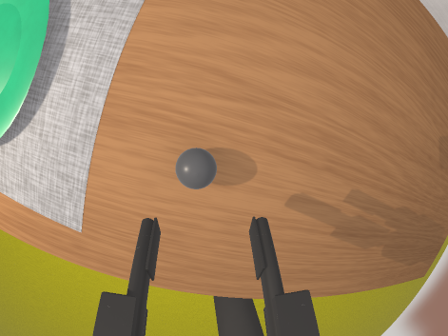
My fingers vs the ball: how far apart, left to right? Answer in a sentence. The lateral move that lines the hand up with the ball is 7 mm to the left.
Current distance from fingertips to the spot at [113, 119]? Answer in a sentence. The distance from the fingertips to the spot at [113, 119] is 146 mm.
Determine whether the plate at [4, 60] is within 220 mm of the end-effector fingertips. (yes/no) no
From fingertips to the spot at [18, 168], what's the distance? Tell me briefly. The spot at [18, 168] sits 261 mm from the gripper's fingertips.
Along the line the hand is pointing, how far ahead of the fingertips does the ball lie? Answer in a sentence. The fingertips would draw even with the ball after a forward move of 59 mm.
